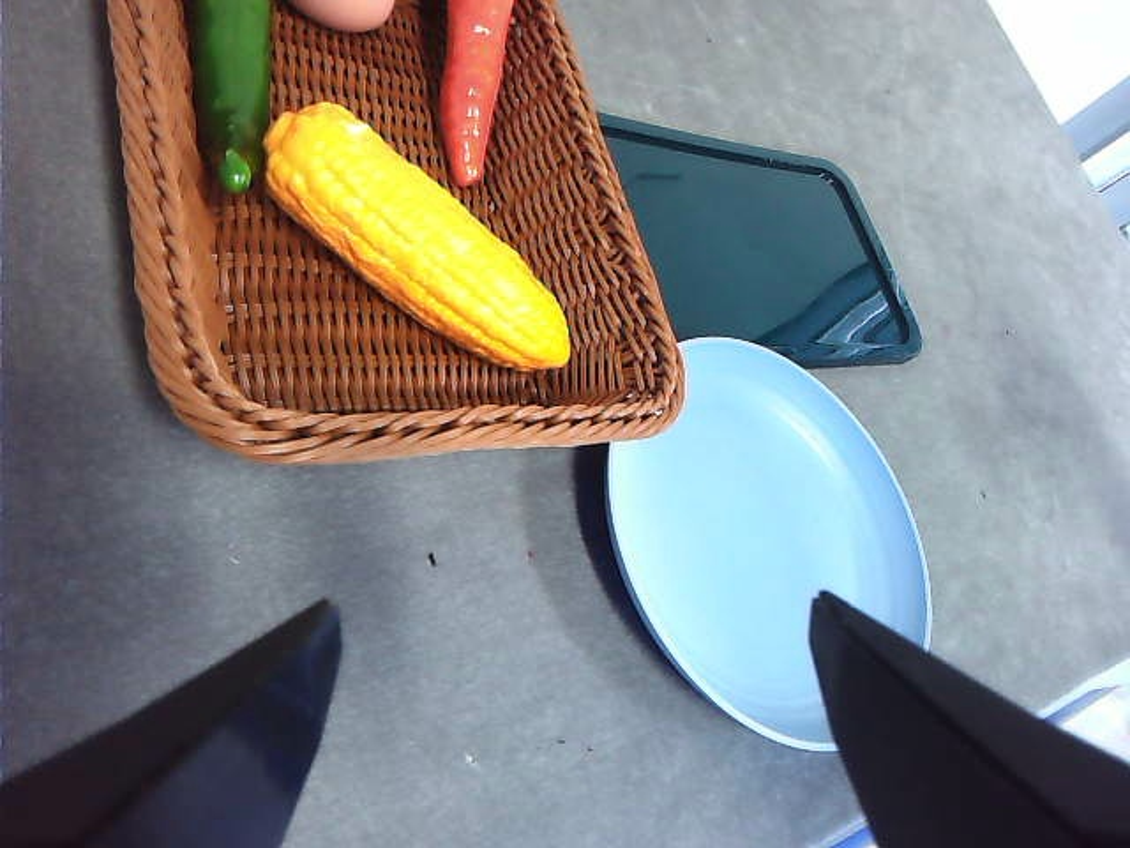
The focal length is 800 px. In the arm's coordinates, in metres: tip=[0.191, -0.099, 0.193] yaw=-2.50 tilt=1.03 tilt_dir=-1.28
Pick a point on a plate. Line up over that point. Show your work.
Plate: at (768, 532)
Spot straight below the gripper: (305, 795)
Error right in the image ≈ 0.209 m
Error up in the image ≈ 0.136 m
Image right, in the arm's axes = (cos(yaw), sin(yaw)) = (cos(-2.50), sin(-2.50)) = (-0.801, -0.598)
Image up, in the arm's axes = (-sin(yaw), cos(yaw)) = (0.598, -0.801)
Move = error right × image right + error up × image up = 0.209 × (-0.801, -0.598) + 0.136 × (0.598, -0.801) = (-0.086, -0.234) m
Target = tip + move = (0.191, -0.099) + (-0.086, -0.234) = (0.105, -0.333) m
Distance to move = √((-0.086)² + (-0.234)²) = 0.249 m
Lined up before the move (within 0.02 m)? 0.249 ≥ 0.02, so no
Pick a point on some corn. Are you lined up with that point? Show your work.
Corn: at (415, 235)
Spot straight below the gripper: (305, 795)
Error right in the image ≈ -0.008 m (measured in the arm's xy plane; from this camera angle, the point appears right of the landing spot)
Error up in the image ≈ 0.183 m
Image right, in the arm's axes = (cos(yaw), sin(yaw)) = (cos(-2.50), sin(-2.50)) = (-0.801, -0.598)
Image up, in the arm's axes = (-sin(yaw), cos(yaw)) = (0.598, -0.801)
Move = error right × image right + error up × image up = -0.008 × (-0.801, -0.598) + 0.183 × (0.598, -0.801) = (0.116, -0.142) m
Target = tip + move = (0.191, -0.099) + (0.116, -0.142) = (0.307, -0.241) m
Distance to move = √(0.116² + (-0.142)²) = 0.183 m
Lined up (within 0.02 m)? 0.183 ≥ 0.02, so no
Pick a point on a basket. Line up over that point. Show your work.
Basket: at (179, 301)
Spot straight below the gripper: (305, 795)
Error right in the image ≈ -0.075 m
Error up in the image ≈ 0.116 m
Image right, in the arm's axes = (cos(yaw), sin(yaw)) = (cos(-2.50), sin(-2.50)) = (-0.801, -0.598)
Image up, in the arm's axes = (-sin(yaw), cos(yaw)) = (0.598, -0.801)
Move = error right × image right + error up × image up = -0.075 × (-0.801, -0.598) + 0.116 × (0.598, -0.801) = (0.129, -0.048) m
Target = tip + move = (0.191, -0.099) + (0.129, -0.048) = (0.320, -0.147) m
Distance to move = √(0.129² + (-0.048)²) = 0.138 m
Lined up before the move (within 0.02 m)? 0.138 ≥ 0.02, so no
